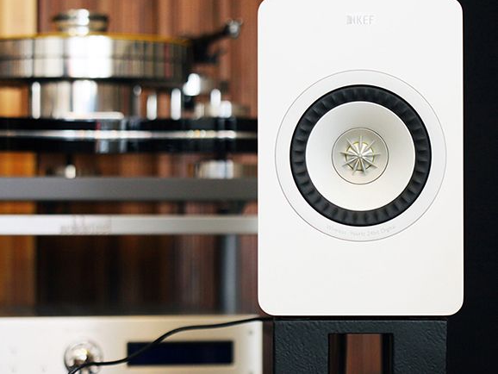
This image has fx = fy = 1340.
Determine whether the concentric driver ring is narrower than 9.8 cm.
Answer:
No
